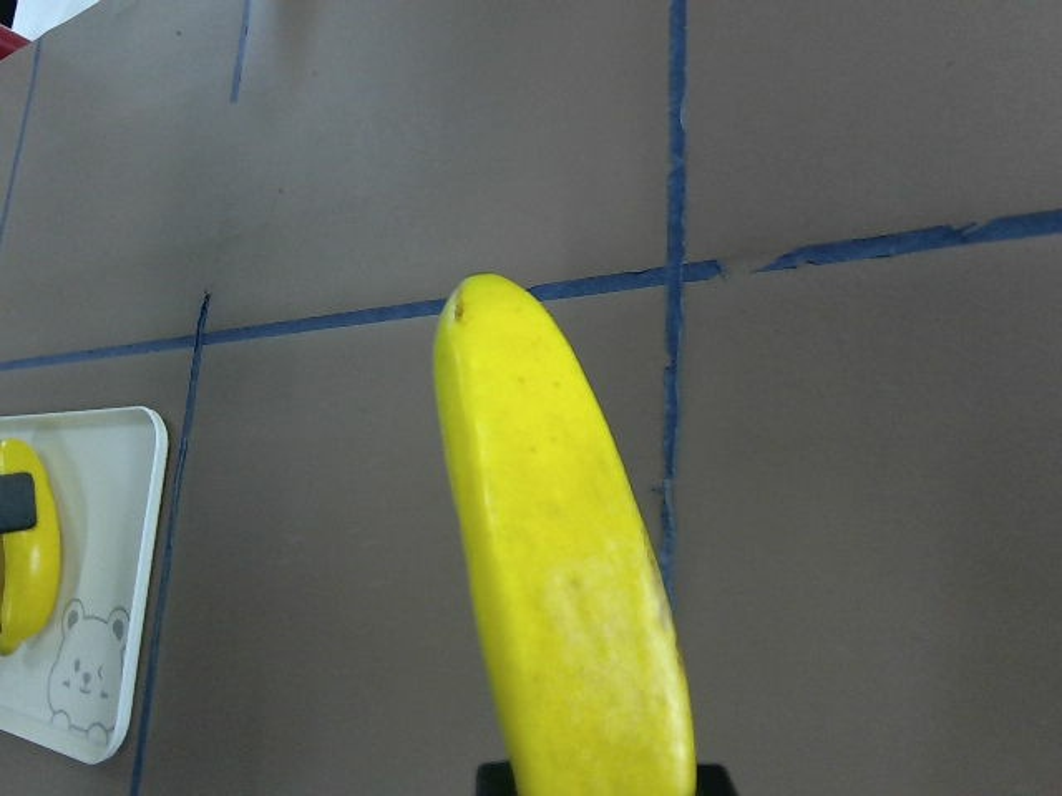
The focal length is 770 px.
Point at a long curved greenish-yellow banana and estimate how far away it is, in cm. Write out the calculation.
Pixel: (573, 612)
Edge pixels: (466, 561), (641, 522)
Span in pixels = √((641 - 466)² + (561 - 522)²) = 179 px
Actual span ≈ 3.3 cm
Distance from the camera = focal length × actual span / span in pixels = 770 × 3.3 / 179 = 14.2 cm
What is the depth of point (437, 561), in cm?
44.2
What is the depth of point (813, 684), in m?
0.323
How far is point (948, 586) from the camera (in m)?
0.304
